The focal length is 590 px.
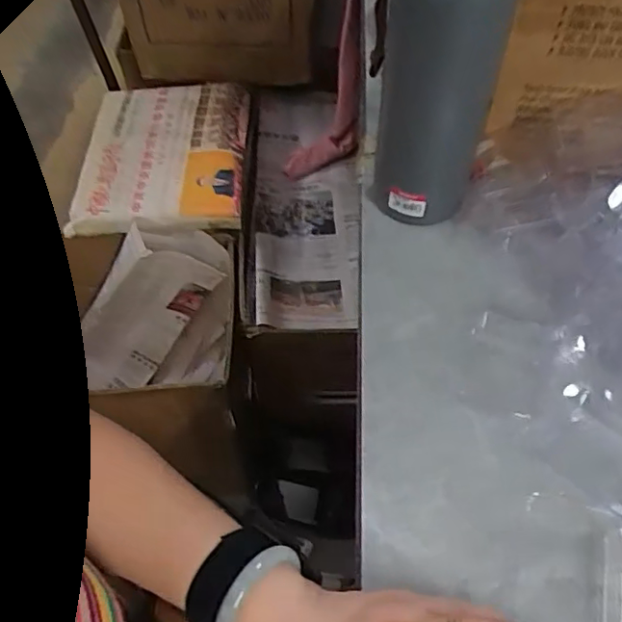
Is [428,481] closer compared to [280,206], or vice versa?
[428,481]

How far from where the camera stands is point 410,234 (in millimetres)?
529

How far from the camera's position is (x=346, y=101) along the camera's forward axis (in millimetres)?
1033

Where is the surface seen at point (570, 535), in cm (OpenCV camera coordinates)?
(16.3, 14.1, 37.2)

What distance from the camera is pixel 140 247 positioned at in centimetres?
91.2

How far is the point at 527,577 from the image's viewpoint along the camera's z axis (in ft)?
1.19

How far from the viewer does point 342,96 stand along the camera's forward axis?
1.04 meters

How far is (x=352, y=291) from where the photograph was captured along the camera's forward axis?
939mm

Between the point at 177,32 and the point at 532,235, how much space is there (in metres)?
0.83

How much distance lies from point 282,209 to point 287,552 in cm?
76.1

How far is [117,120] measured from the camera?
110.9 centimetres

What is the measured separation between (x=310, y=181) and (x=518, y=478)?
77.6cm

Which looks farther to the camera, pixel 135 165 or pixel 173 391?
pixel 135 165

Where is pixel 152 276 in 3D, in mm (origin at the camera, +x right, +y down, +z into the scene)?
(-261, -56, 975)

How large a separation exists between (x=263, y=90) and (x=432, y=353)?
846 mm

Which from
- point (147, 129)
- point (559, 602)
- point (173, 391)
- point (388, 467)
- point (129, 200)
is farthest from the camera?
point (147, 129)

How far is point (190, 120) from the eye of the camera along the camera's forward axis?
106.6 centimetres

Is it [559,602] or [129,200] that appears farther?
[129,200]

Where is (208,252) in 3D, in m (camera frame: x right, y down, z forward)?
(-0.166, -0.094, 0.958)

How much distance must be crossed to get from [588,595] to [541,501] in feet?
0.19

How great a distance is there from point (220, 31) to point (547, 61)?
710 mm

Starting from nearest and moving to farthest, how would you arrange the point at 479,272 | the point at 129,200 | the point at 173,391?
the point at 479,272 < the point at 173,391 < the point at 129,200

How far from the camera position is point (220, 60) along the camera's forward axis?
1.07m
